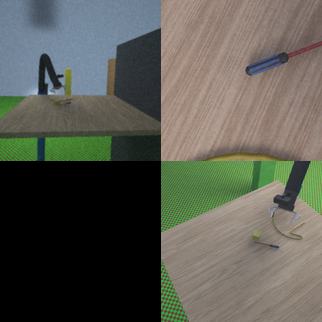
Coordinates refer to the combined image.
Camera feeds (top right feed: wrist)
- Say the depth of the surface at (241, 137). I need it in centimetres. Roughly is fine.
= 22
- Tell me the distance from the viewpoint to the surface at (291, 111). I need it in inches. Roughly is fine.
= 8
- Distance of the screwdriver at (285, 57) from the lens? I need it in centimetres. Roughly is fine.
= 22
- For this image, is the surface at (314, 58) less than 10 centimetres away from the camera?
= No.
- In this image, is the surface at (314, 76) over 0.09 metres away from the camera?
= Yes.
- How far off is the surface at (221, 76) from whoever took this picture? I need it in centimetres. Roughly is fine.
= 25
